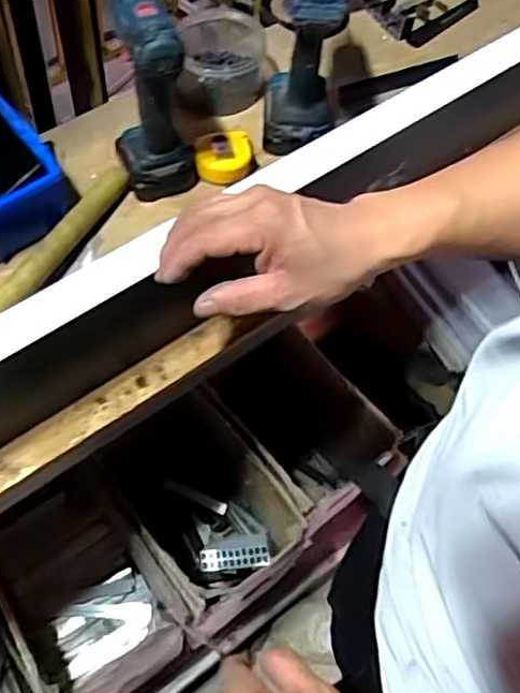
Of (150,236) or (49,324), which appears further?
(150,236)

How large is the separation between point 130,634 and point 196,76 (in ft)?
2.654

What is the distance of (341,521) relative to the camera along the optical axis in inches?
51.17

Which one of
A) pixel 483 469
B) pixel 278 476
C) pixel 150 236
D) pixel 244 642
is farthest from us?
pixel 244 642

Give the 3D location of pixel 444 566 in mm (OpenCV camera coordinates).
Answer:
(105, 127, 424)

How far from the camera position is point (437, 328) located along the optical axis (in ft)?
3.967

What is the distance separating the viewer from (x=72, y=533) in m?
1.109

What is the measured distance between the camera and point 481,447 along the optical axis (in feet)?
1.359

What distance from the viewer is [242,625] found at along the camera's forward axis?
124.3 cm

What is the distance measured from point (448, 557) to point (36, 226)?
0.507 m

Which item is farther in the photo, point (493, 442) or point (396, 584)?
point (396, 584)

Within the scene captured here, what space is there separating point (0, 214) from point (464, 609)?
19.92 inches

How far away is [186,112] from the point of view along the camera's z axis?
0.788m

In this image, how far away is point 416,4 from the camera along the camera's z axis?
3.004 feet

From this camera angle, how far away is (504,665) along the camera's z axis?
15.48 inches

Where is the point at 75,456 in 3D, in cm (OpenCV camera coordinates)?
(-17.2, 10.0, 60.8)

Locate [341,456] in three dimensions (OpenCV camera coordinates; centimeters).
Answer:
(14.7, 20.2, 131.9)

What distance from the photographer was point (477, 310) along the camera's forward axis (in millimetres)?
1216

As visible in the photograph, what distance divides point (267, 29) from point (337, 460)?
0.798 meters

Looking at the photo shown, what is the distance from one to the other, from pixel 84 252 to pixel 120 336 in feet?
0.403

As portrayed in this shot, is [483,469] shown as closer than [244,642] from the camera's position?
Yes

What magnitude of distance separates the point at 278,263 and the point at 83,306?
16.4cm

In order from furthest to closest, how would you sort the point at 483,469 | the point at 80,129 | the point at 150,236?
1. the point at 80,129
2. the point at 150,236
3. the point at 483,469
